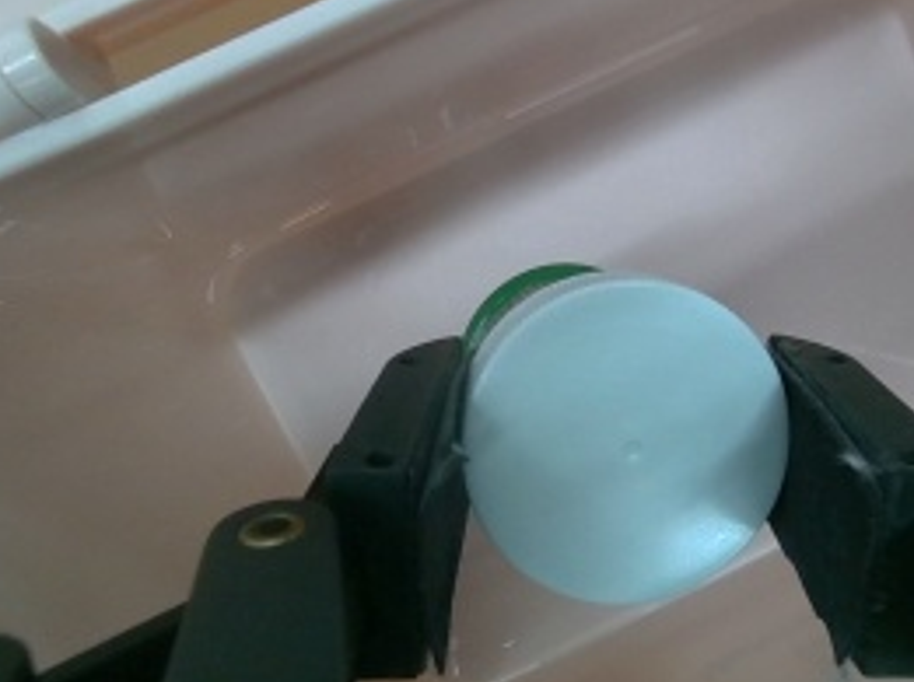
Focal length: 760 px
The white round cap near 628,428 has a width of 0.039 m.
